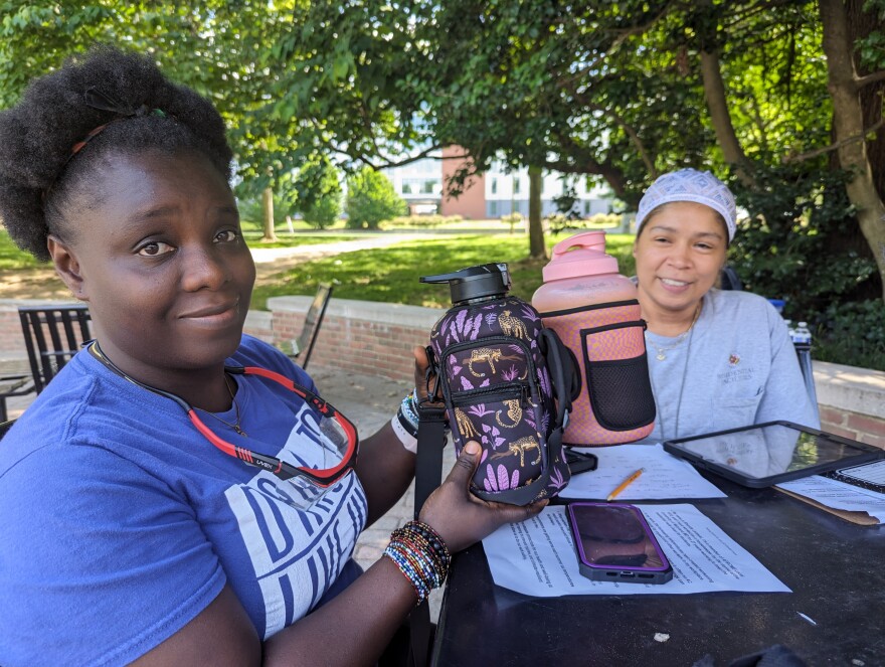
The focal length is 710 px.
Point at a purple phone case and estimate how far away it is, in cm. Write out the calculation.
Location: (620, 568)
Edges: (568, 518), (668, 580)
Size in the image = √((668 − 568)² + (580 − 518)²) = 118 px
Actual size ≈ 10.1 cm
Distance from the camera = focal length × actual size ÷ size in the image = 710 × 10.1 ÷ 118 = 60.8 cm
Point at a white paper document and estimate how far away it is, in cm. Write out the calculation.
Location: (673, 529)
Edges: (486, 553), (787, 590)
Size in the image = √((787 − 486)² + (590 − 553)²) = 303 px
Actual size ≈ 27.7 cm
Distance from the camera = focal length × actual size ÷ size in the image = 710 × 27.7 ÷ 303 = 64.9 cm
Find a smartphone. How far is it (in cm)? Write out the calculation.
Location: (616, 544)
Edges: (568, 511), (669, 579)
Size in the image = √((669 − 568)² + (579 − 511)²) = 122 px
Actual size ≈ 11.0 cm
Distance from the camera = focal length × actual size ÷ size in the image = 710 × 11.0 ÷ 122 = 64.0 cm
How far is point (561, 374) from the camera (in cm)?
65.1
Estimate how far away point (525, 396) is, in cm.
63.7
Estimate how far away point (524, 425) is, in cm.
63.5
